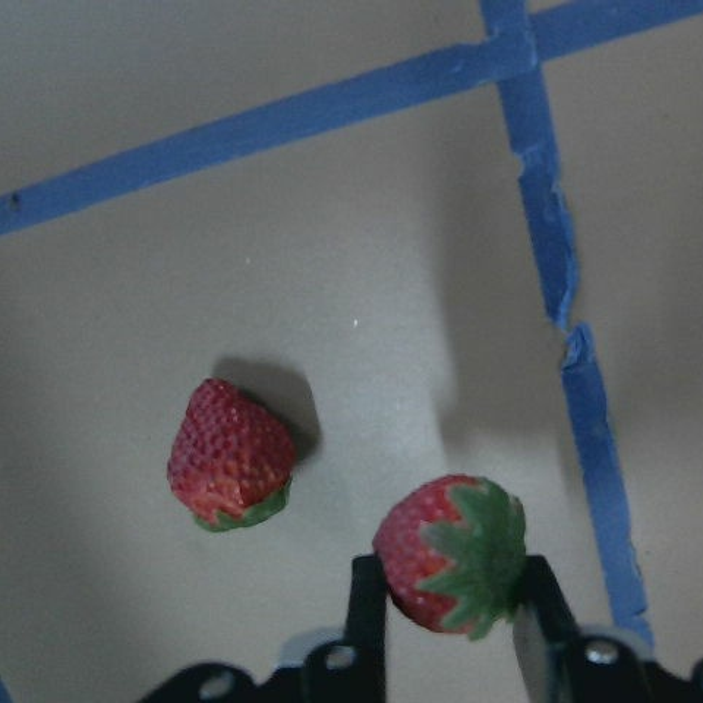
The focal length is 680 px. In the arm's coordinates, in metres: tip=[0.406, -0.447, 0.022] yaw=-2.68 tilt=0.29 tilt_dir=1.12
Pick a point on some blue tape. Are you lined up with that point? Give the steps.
Blue tape: at (583, 387)
Going straight down, the gripper lands at: (450, 598)
Gap right in the image ≈ 0.029 m
Gap up in the image ≈ 0.045 m
Image right, in the arm's axes = (cos(yaw), sin(yaw)) = (cos(-2.68), sin(-2.68)) = (-0.895, -0.445)
Image up, in the arm's axes = (-sin(yaw), cos(yaw)) = (0.445, -0.895)
Move = gap right × image right + gap up × image up = 0.029 × (-0.895, -0.445) + 0.045 × (0.445, -0.895) = (-0.006, -0.053) m
Goal = tip + move = (0.406, -0.447) + (-0.006, -0.053) = (0.400, -0.500) m
Distance to move = √((-0.006)² + (-0.053)²) = 0.053 m
Lined up (within 0.02 m)? 0.053 ≥ 0.02, so no
